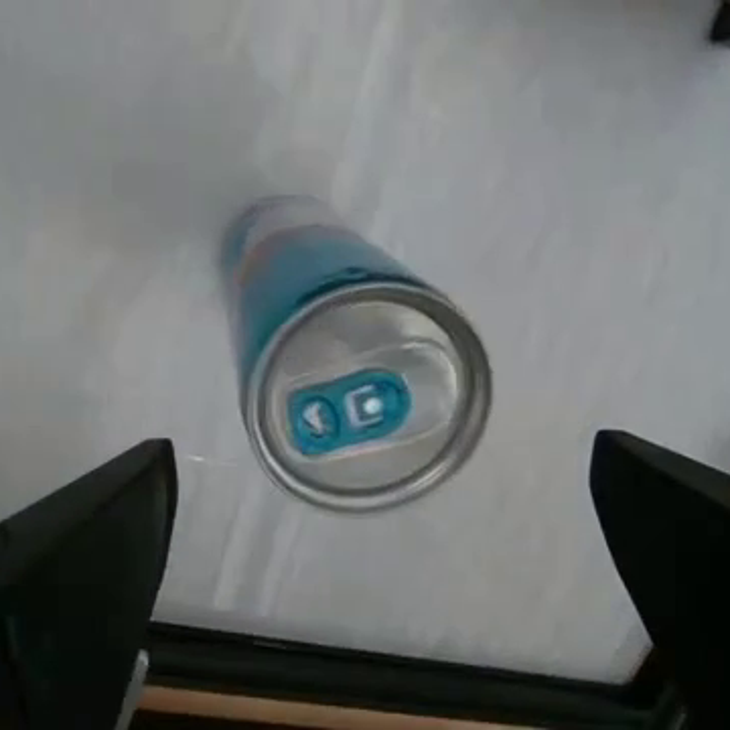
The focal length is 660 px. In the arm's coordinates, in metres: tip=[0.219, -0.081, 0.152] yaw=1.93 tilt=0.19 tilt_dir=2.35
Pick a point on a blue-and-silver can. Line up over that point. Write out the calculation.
Blue-and-silver can: pixel (359, 396)
Where the gripper would land: (343, 419)
Offset right in the image: about 0.004 m
Offset up in the image: about 0.005 m
Image right, in the arm's axes = (cos(yaw), sin(yaw)) = (cos(1.93), sin(1.93)) = (-0.352, 0.936)
Image up, in the arm's axes = (-sin(yaw), cos(yaw)) = (-0.936, -0.352)
Move = offset right * image right + offset up * image up = 0.004 * (-0.352, 0.936) + 0.005 * (-0.936, -0.352) = (-0.006, 0.002) m
Target = tip + move = (0.219, -0.081) + (-0.006, 0.002) = (0.213, -0.079) m
Length of the move = sqrt((-0.006)^2 + 0.002^2) = 0.006 m
Lined up to begin with (within 0.02 m)? 0.006 < 0.02, so yes
